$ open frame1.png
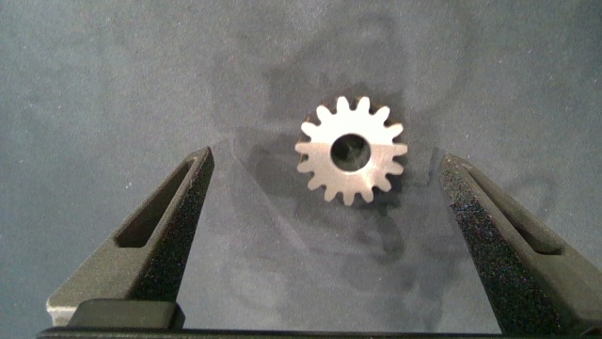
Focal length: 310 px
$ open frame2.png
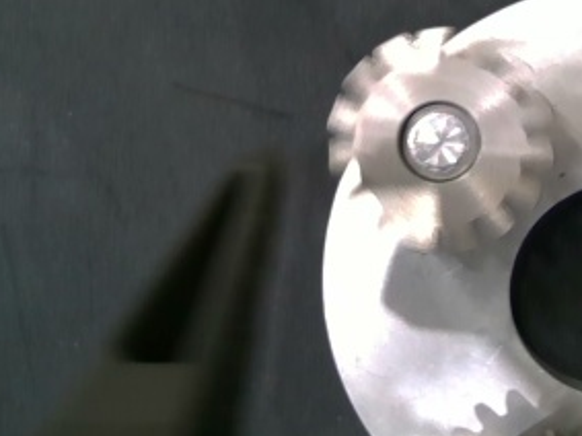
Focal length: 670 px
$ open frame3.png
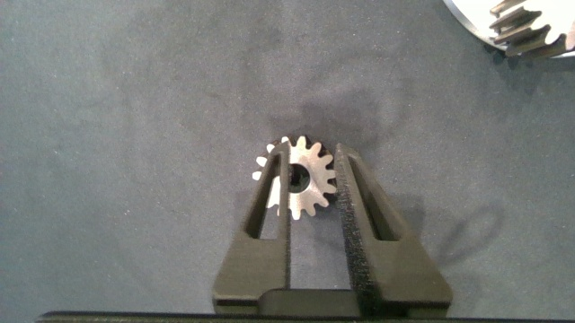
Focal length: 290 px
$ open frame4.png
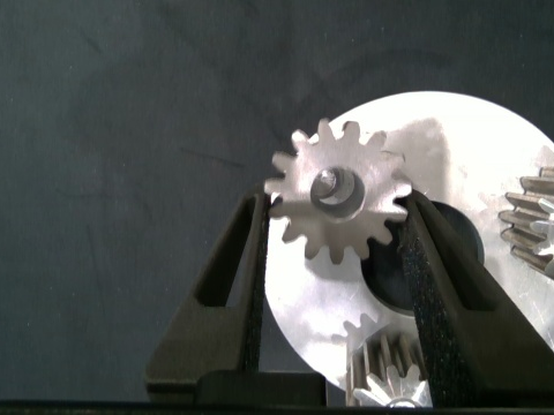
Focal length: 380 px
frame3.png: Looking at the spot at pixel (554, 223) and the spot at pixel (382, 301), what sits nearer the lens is the spot at pixel (382, 301).
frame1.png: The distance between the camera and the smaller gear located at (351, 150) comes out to 13.3 centimeters.
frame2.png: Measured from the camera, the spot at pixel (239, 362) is 9.2 centimeters away.
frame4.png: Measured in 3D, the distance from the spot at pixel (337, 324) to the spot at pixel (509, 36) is 14.1 centimeters.
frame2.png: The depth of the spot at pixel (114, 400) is 7.8 centimeters.
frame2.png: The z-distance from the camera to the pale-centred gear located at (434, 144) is 12.3 centimeters.
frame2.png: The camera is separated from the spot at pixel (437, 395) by 15.9 centimeters.
